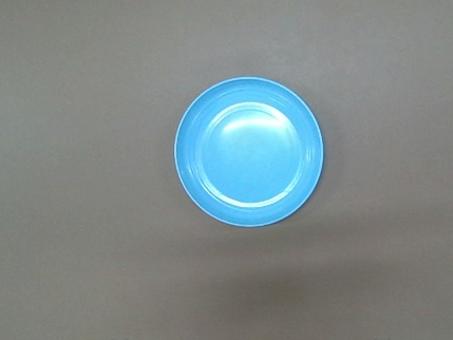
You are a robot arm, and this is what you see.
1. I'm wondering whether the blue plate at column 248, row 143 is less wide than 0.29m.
Yes
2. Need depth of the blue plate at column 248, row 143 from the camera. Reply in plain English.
Seen from the camera, the blue plate at column 248, row 143 lies at a depth of 0.558m.
